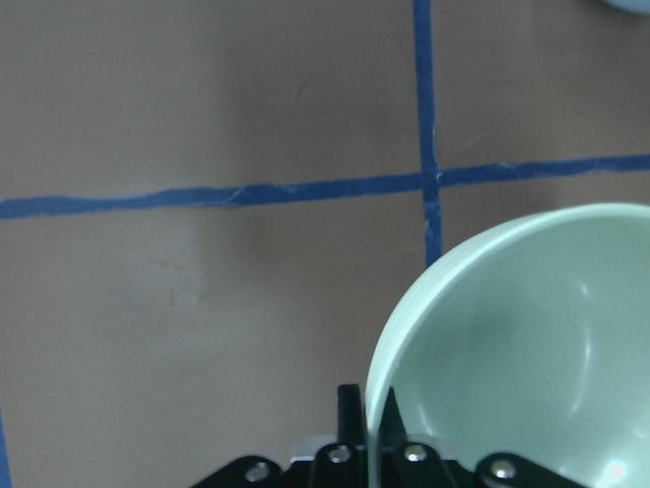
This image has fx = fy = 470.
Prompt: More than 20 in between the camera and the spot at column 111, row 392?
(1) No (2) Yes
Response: (1)

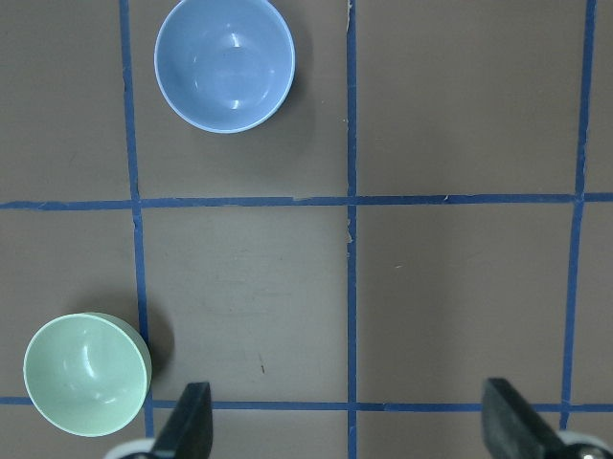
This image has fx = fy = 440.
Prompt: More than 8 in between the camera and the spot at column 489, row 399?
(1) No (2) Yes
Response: (1)

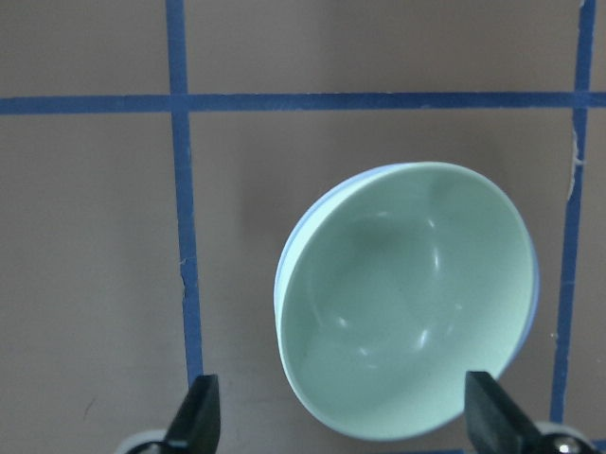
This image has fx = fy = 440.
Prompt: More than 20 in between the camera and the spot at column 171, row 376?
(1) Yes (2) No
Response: (2)

